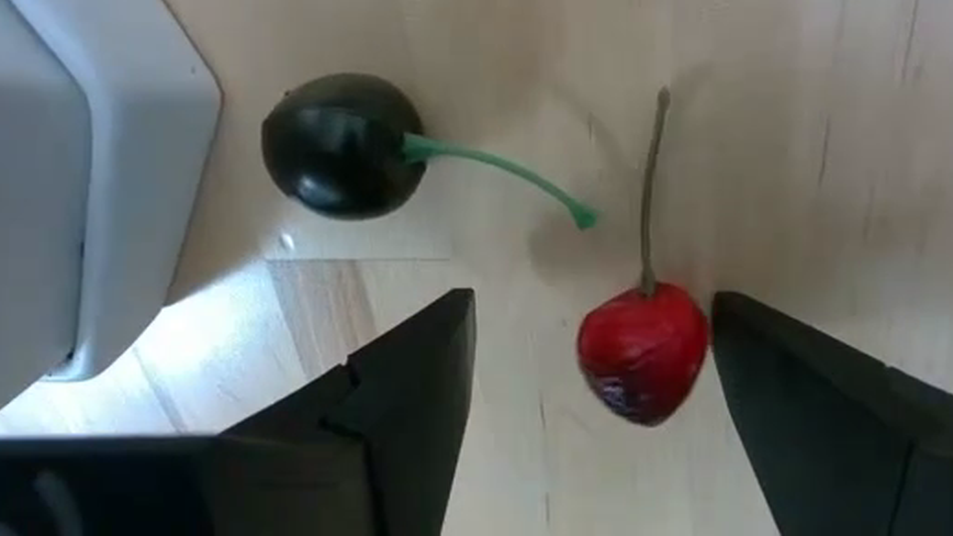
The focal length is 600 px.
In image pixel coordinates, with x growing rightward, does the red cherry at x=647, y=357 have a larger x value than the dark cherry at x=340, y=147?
yes
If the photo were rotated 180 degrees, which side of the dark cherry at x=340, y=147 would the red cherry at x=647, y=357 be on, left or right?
left
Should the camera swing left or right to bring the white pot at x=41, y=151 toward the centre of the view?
left
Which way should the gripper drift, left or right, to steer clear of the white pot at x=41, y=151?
right
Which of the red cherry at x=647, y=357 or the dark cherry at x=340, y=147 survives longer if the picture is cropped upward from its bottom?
the dark cherry
